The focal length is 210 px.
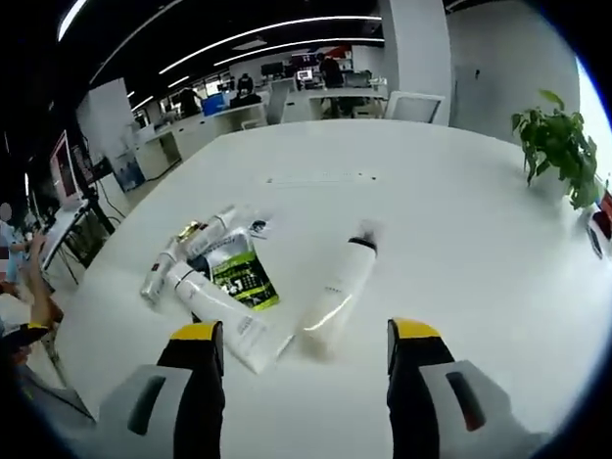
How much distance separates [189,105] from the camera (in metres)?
3.436

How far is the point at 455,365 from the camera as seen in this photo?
0.048 metres

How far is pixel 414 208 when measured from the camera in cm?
32.4

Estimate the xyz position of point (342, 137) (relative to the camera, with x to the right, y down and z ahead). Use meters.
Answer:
(0.122, -0.310, 0.642)

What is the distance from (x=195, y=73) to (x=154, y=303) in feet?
19.973

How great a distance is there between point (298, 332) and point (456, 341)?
0.588 ft

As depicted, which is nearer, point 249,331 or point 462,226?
point 249,331

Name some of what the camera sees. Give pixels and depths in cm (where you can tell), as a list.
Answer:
- long white tube (221, 308): 20.5 cm
- potted plant (557, 144)
- white chair (415, 107): 84.1 cm
- green-and-black sachet (240, 275): 26.3 cm
- white bottle (337, 288): 19.2 cm

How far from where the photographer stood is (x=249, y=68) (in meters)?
4.036

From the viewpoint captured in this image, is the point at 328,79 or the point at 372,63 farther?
the point at 372,63

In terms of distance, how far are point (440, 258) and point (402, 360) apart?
23.0cm

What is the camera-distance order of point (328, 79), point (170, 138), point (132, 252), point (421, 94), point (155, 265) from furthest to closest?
point (328, 79) > point (170, 138) > point (421, 94) > point (132, 252) > point (155, 265)

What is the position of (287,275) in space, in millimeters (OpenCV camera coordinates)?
(-24, 59, 260)

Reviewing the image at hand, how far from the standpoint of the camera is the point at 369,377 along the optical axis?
0.154m

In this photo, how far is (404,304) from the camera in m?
0.205

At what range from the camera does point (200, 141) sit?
7.507ft

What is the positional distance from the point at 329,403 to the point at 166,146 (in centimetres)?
411.6

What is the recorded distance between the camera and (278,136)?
74.8cm
